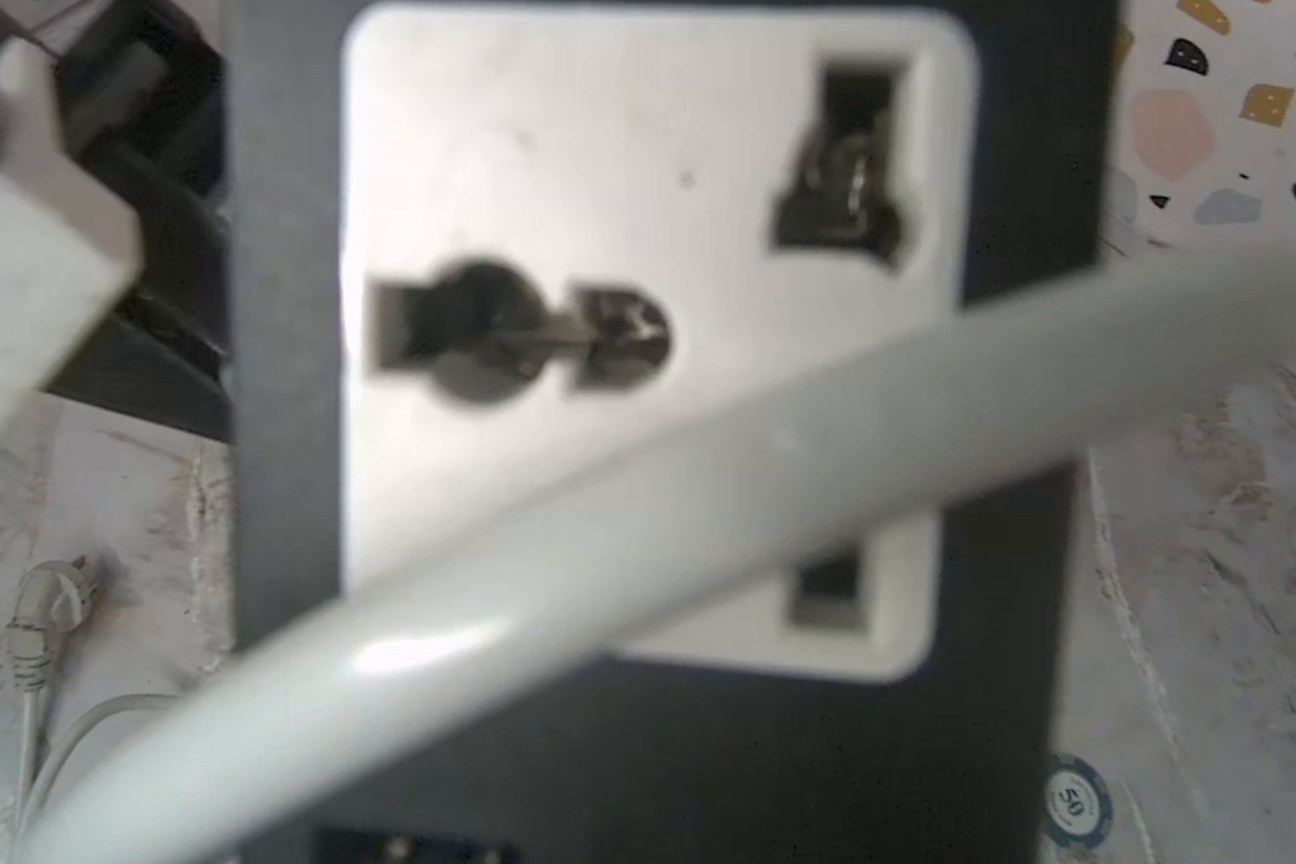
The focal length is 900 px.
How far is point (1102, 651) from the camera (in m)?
0.483
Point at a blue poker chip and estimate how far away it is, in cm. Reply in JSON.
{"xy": [1082, 822], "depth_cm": 44.4}
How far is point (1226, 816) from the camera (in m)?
0.448
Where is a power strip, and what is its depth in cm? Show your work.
Location: (585, 145)
Opposite edges: (342, 295), (958, 298)
Size in the image = √((958 − 342)² + (298 − 295)²) = 616 px
Real size ≈ 3.5 cm
Depth = focal length × real size ÷ size in the image = 900 × 3.5 ÷ 616 = 5.1 cm
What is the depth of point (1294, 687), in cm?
47.9
